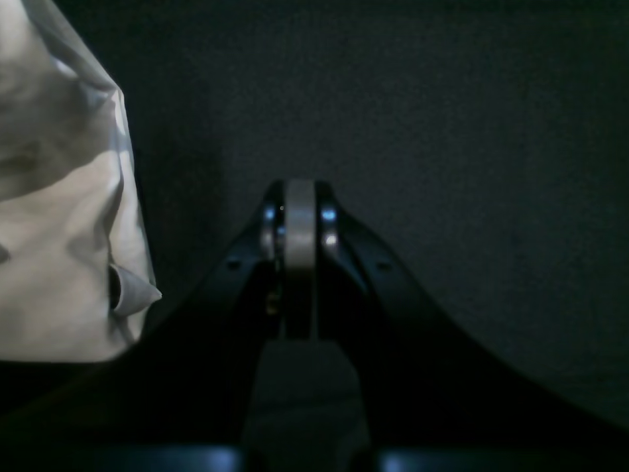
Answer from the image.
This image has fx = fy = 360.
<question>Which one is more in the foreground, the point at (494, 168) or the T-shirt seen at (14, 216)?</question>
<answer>The T-shirt seen at (14, 216).</answer>
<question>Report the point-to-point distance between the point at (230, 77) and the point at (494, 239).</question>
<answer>175 mm.</answer>
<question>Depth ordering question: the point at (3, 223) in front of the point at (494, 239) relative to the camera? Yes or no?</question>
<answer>Yes.</answer>
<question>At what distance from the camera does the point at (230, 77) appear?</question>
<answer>195 mm.</answer>
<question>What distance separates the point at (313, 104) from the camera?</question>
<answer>201 mm.</answer>
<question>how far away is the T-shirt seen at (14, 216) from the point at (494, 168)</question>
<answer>256 mm.</answer>
